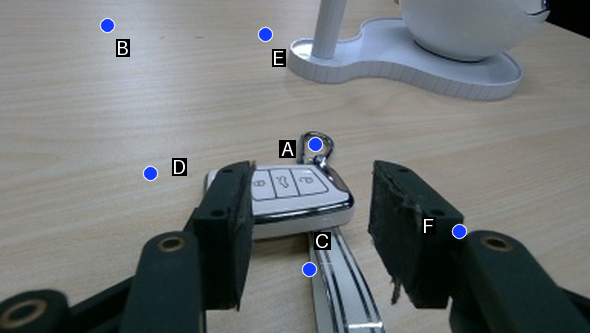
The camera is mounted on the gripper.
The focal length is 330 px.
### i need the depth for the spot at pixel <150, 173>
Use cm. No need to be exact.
17

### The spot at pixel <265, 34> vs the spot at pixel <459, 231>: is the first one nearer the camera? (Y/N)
N

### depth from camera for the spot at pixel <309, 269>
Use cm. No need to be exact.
14

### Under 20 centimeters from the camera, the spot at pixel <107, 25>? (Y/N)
N

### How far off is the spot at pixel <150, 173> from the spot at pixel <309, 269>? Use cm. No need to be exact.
10

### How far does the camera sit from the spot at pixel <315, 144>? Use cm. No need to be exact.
21

